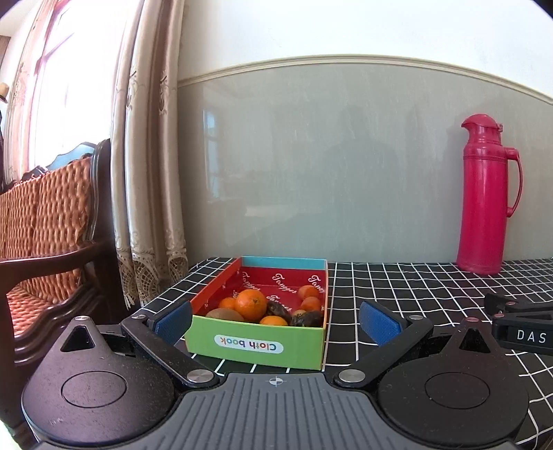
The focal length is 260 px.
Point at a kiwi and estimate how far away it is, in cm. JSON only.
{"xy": [221, 313], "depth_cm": 29.4}
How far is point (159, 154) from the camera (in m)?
0.643
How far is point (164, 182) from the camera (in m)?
0.657
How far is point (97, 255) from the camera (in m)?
0.620
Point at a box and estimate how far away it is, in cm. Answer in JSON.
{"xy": [296, 347], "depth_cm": 25.6}
